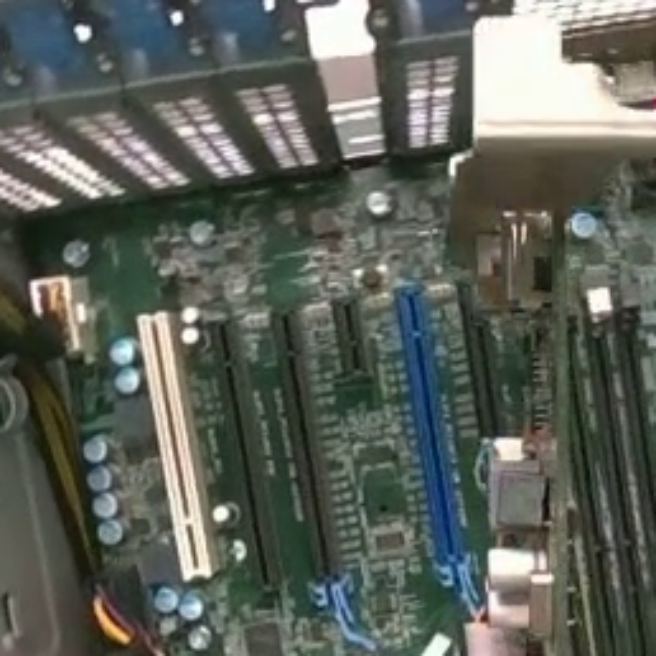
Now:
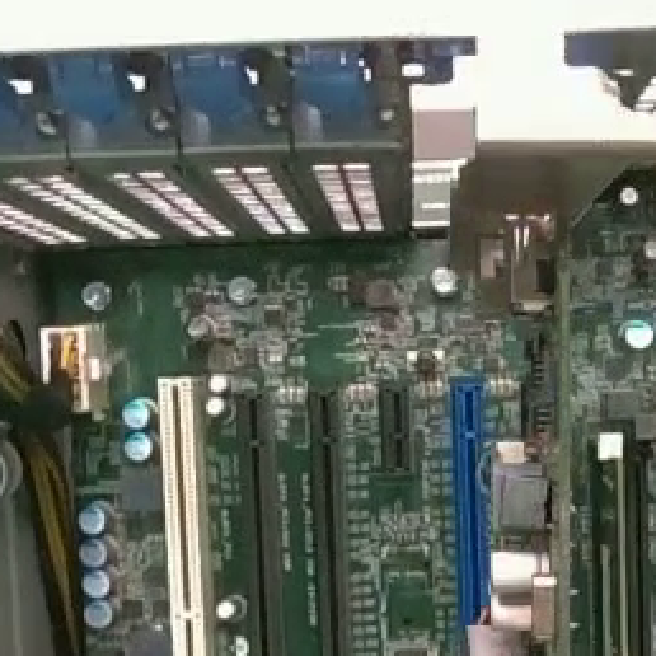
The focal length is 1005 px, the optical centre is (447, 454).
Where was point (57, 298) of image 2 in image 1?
[41, 259]
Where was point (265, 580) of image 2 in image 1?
[253, 486]
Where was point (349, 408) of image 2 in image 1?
[309, 326]
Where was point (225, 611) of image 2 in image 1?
[220, 516]
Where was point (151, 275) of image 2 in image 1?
[121, 232]
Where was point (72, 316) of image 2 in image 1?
[56, 271]
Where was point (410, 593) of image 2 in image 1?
[383, 483]
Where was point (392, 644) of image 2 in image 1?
[372, 530]
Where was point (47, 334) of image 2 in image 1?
[36, 285]
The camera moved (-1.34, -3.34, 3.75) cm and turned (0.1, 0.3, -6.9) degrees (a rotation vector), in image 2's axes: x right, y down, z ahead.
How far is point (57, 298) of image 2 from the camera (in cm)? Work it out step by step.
Match in image 1: (41, 259)
Lens distortion: small
Corrected for the turn = (41, 259) rotated by (-0.1, -0.3, 6.9) degrees = (61, 213)
Parallax in y = 213 - 298 = -85 px
Pixels from centre = 213 - 454 = -241 px
Depth = (focal length · move down - pixels from centre · move ahead) / parallax = (1005 · (-3.34) - (-241) · 3.75) / (-85) = (-3356.7 - (-903.75)) / (-85) = -2452.95 / (-85) = 28.9 cm
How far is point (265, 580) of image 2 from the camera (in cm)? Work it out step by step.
Match in image 1: (253, 486)
Lens distortion: small
Corrected for the turn = (253, 486) rotated by (-0.1, -0.3, 6.9) degrees = (245, 464)
Parallax in y = 464 - 580 = -116 px
Pixels from centre = 464 - 454 = 10 px
Depth = (focal length · move down - pixels from centre · move ahead) / parallax = (1005 · (-3.34) - 10 · 3.75) / (-116) = (-3356.7 - 37.5) / (-116) = -3394.2 / (-116) = 29.3 cm
